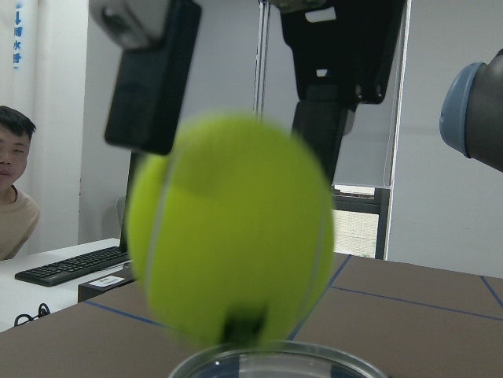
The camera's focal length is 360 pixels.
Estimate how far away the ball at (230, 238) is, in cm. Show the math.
Physical size: about 8.2 cm
Edges: (228, 114), (232, 343)
Size in the image = sqrt((232 - 228)^2 + (343 - 114)^2) = 229 px
Distance from the camera = focal length * physical size / size in the image = 360 * 8.2 / 229 = 12.9 cm
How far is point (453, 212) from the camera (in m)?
2.187
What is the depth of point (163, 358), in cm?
53.1
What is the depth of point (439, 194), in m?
2.210
